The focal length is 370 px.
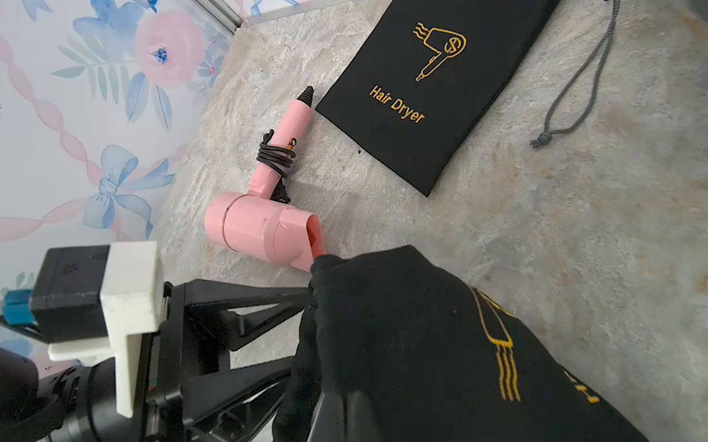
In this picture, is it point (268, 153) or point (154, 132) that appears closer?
point (268, 153)

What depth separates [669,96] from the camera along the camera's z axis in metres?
0.292

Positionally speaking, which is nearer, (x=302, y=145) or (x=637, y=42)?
(x=637, y=42)

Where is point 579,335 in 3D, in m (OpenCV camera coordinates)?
(0.166, 0.078, 0.281)

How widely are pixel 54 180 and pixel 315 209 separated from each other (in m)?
0.492

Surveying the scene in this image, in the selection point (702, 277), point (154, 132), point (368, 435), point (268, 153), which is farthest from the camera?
point (154, 132)

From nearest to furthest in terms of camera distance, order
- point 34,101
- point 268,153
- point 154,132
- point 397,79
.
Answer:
point 397,79, point 268,153, point 34,101, point 154,132

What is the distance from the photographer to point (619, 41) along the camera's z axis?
0.325 m

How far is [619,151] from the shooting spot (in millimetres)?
301

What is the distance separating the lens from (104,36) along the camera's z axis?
64.3cm

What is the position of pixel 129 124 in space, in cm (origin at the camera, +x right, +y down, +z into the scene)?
(-42.7, -17.2, 69.9)

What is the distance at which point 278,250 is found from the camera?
409mm

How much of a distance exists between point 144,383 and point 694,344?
34.0 cm

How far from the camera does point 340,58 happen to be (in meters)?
0.536

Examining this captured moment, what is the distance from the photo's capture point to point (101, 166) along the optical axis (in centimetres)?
67.9

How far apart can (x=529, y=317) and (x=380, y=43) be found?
350 mm

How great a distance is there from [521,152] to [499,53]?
0.104 metres

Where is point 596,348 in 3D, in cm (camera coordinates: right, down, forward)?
(17.3, 8.5, 27.4)

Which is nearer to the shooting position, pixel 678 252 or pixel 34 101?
pixel 678 252

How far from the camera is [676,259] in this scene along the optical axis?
26.3 cm

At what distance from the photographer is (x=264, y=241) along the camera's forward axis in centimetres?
41.4

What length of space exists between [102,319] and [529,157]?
0.339 m

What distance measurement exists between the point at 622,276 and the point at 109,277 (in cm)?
33.1
